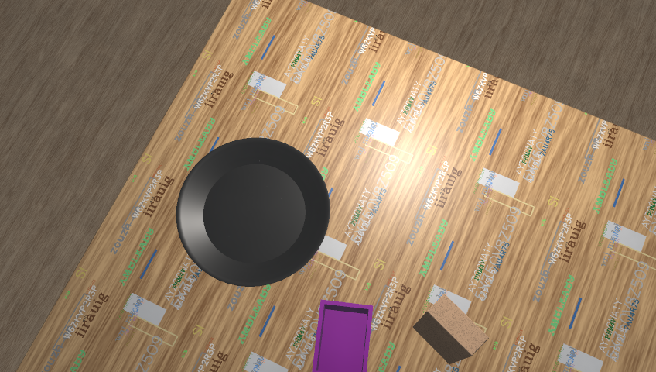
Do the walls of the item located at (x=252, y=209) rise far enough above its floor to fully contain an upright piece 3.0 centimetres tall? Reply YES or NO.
NO
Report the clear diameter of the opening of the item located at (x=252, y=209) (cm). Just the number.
21.9
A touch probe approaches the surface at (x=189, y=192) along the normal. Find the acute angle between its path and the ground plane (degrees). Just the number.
64
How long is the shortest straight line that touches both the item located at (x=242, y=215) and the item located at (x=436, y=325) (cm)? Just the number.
17.0
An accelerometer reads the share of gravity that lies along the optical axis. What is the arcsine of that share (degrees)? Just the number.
72
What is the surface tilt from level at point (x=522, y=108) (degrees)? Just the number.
0
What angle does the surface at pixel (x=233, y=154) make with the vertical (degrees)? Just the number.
65
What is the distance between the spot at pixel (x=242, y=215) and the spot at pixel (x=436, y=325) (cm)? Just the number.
34.8
